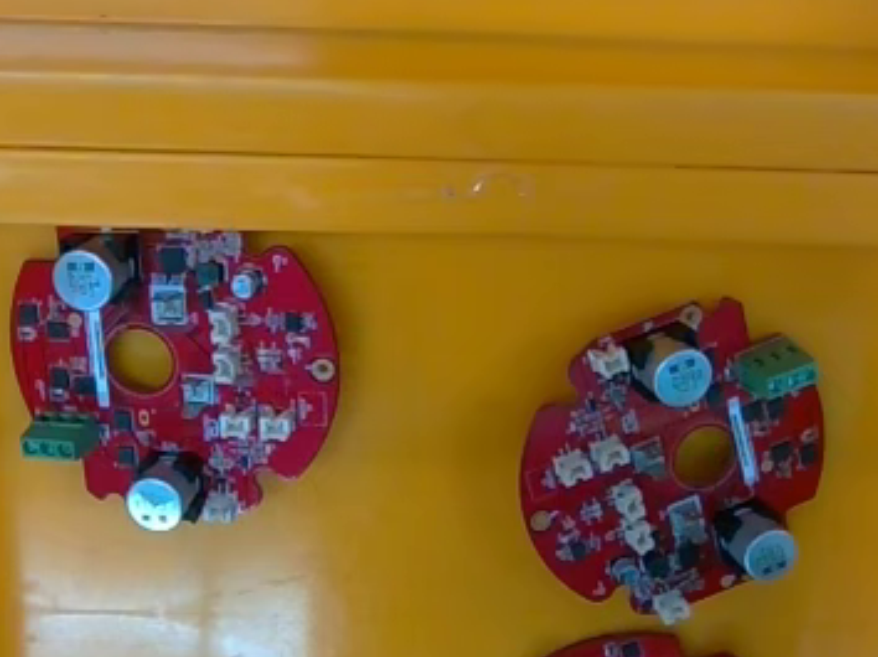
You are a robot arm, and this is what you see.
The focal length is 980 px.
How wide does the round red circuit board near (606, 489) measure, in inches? 3.5 inches
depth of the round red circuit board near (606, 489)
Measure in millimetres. 270 millimetres
